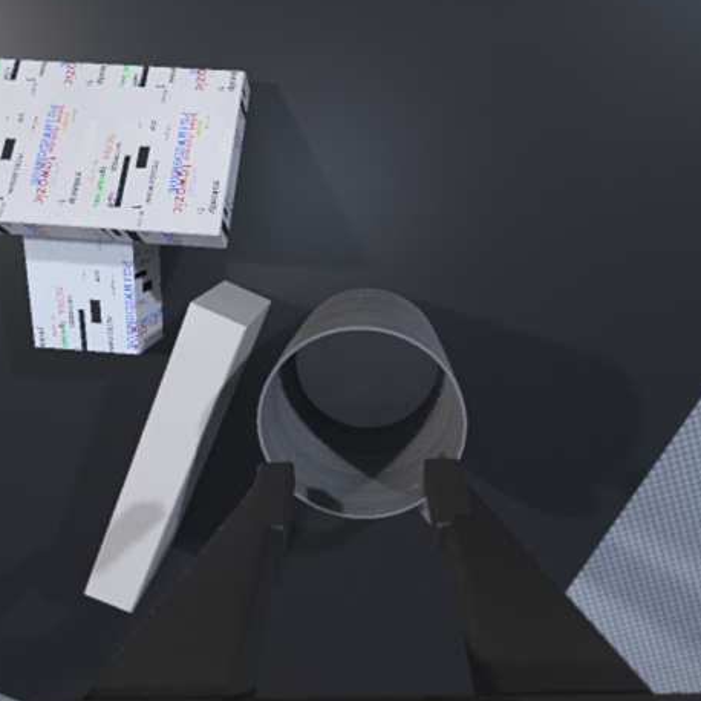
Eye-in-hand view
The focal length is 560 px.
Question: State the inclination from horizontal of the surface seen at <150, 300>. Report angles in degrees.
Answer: 90 deg

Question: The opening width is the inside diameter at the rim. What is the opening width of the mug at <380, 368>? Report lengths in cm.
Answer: 7 cm

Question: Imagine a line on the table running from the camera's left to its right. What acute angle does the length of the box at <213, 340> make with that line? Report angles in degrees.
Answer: 66 deg

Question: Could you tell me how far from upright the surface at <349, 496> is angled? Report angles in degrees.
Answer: 1 deg

